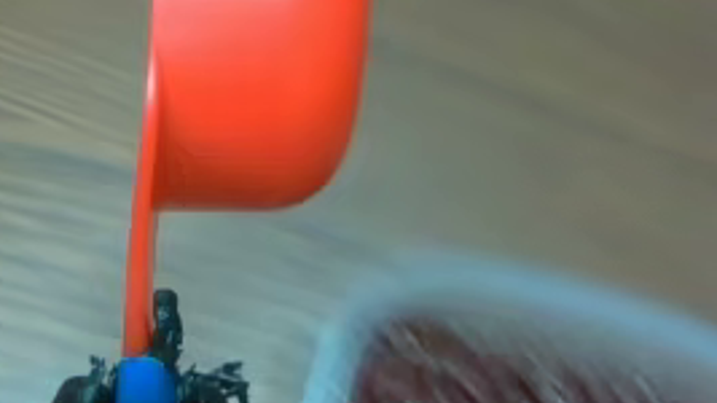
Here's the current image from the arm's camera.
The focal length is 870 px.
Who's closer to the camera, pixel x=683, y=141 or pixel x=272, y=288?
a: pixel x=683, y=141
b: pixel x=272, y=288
b
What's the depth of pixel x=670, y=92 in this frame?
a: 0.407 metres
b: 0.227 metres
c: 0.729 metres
a
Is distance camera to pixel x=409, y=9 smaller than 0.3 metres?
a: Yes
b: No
b
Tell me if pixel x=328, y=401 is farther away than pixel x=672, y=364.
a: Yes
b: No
b
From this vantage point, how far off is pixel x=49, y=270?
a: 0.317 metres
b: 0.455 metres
a
